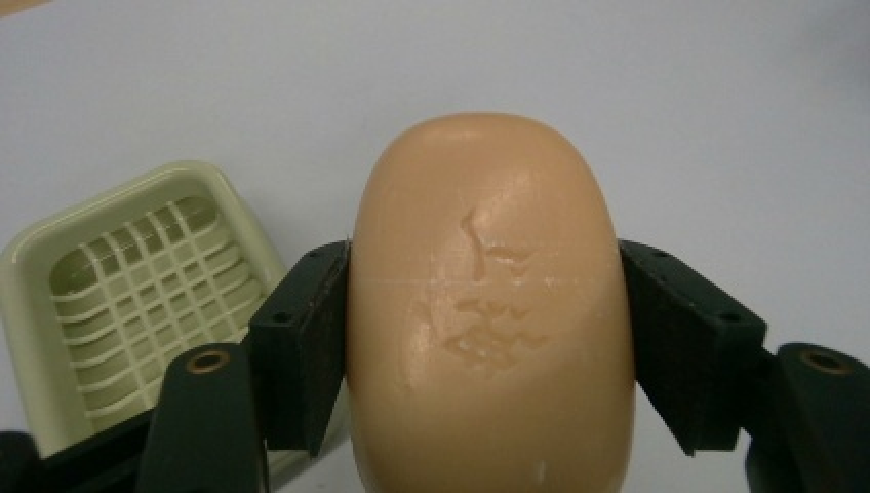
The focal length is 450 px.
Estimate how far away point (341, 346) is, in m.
0.08
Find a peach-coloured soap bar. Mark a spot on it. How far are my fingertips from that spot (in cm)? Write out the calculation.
Where the fingertips would meet: pixel (473, 276), depth ≈ 11.4 cm
Peach-coloured soap bar: pixel (491, 370), depth ≈ 7.1 cm
Forward = object depth − fingertip depth = 7.1 − 11.4 = -4.3 cm
Right of the fingertips ≈ -0.1 cm
Down from the fingertips ≈ 1.2 cm
Total distance = √(forward² + right² + down²) = √((-4.3)² + (-0.1)² + 1.2²) = 4.5 cm
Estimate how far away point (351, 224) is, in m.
0.20
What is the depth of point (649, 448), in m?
0.16
